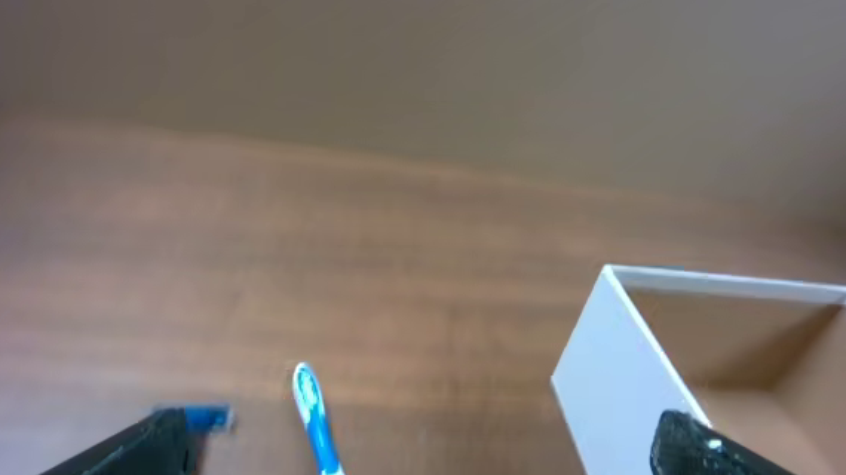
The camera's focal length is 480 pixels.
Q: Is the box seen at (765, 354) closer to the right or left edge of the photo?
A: right
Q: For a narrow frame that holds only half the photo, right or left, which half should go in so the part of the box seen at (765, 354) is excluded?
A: left
